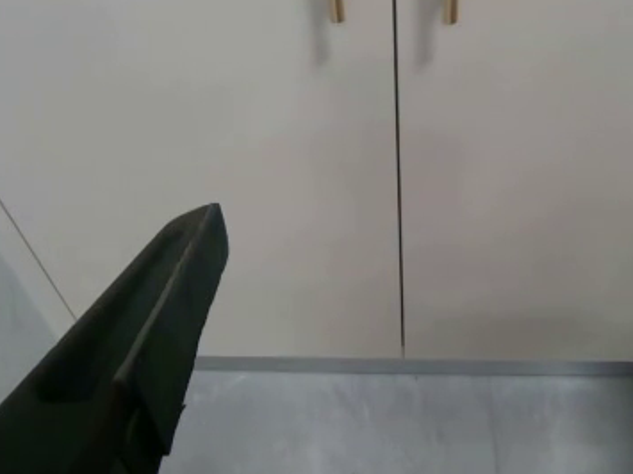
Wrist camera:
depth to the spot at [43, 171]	595 mm
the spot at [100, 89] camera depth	522 mm
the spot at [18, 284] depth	715 mm
